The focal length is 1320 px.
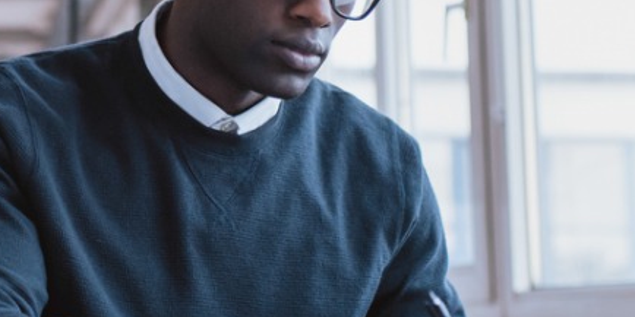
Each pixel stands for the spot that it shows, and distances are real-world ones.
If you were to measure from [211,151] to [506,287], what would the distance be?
1.82m

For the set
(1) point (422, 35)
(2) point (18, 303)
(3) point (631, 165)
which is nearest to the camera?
(2) point (18, 303)

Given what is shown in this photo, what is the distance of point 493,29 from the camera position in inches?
127

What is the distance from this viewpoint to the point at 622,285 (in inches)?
105

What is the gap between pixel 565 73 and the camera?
3.07 metres

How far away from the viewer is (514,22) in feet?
10.6

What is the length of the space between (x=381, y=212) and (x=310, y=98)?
18cm

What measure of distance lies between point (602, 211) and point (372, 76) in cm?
157

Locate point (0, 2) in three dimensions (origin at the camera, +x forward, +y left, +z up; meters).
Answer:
(7.19, 1.76, 0.87)

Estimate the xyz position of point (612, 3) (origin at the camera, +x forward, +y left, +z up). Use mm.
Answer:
(2814, -603, 320)

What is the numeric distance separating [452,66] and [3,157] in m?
2.44

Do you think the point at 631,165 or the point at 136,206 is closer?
the point at 136,206

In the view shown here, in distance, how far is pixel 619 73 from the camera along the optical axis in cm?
274

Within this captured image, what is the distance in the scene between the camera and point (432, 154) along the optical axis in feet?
12.7

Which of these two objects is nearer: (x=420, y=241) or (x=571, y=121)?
(x=420, y=241)

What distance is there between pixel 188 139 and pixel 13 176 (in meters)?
0.22

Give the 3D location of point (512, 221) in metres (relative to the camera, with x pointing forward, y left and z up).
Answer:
(3.13, -0.45, -0.15)

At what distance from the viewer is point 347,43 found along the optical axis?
15.7ft

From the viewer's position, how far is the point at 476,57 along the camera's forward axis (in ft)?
10.9

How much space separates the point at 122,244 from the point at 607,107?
1.68 metres

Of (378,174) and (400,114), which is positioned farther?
(400,114)

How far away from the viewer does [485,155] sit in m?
3.25

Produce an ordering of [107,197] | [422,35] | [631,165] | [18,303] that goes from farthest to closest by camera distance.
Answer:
[422,35] → [631,165] → [107,197] → [18,303]
